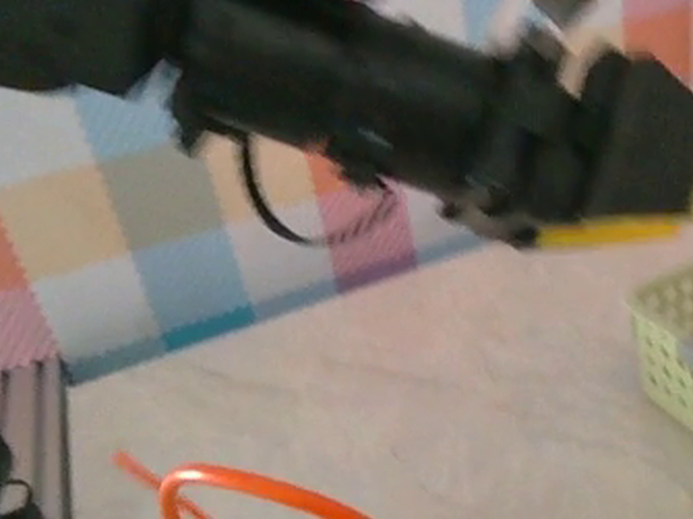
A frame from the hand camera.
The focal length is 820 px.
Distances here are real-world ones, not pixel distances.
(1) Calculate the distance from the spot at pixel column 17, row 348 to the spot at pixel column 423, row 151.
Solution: 0.579 meters
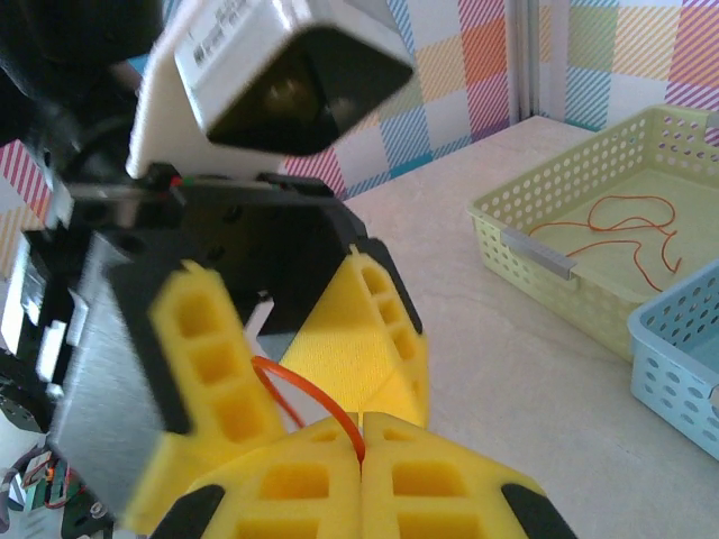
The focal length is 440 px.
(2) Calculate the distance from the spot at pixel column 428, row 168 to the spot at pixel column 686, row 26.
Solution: 0.363 meters
